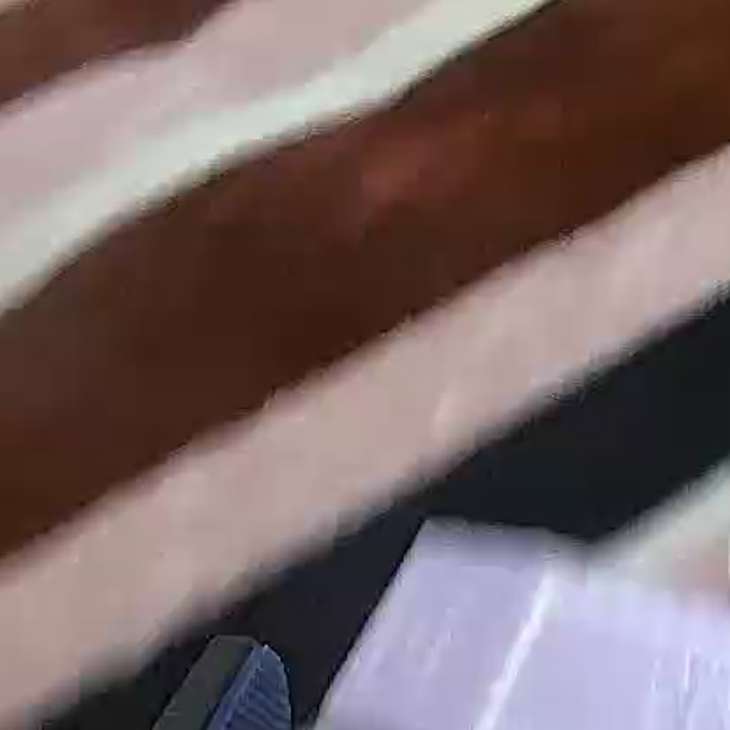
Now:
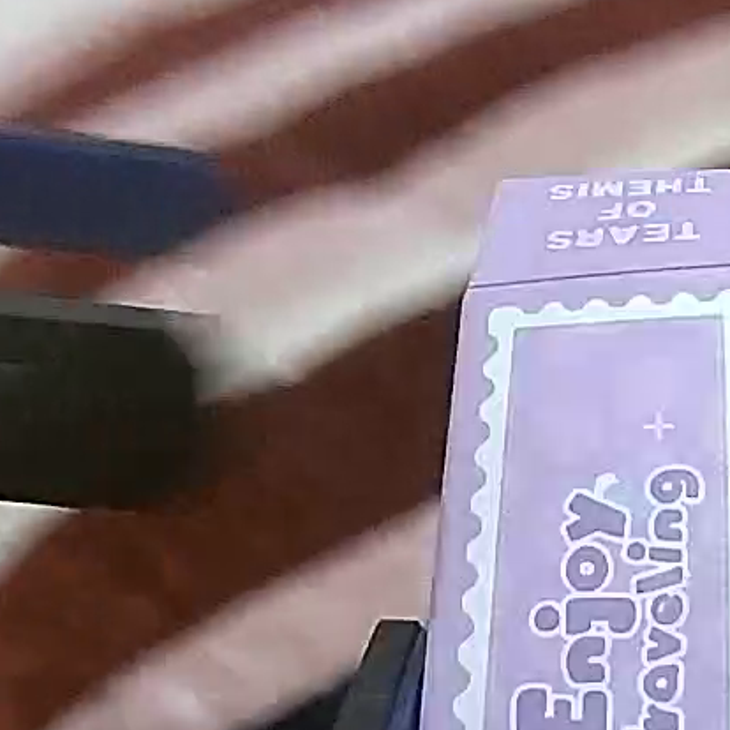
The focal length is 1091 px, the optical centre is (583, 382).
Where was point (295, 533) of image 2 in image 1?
[19, 502]
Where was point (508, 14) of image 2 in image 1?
out of view
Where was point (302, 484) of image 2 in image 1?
[33, 434]
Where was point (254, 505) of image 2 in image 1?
out of view
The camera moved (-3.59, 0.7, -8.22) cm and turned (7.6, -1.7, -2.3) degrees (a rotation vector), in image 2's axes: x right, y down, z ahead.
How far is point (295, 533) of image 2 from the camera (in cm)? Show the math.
Match in image 1: (19, 502)
Lens distortion: too large to triangulate
Depth by eye: about 28.8 cm
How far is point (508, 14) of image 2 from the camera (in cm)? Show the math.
Match in image 1: out of view, so can't triangulate
Depth by eye: about 47.3 cm
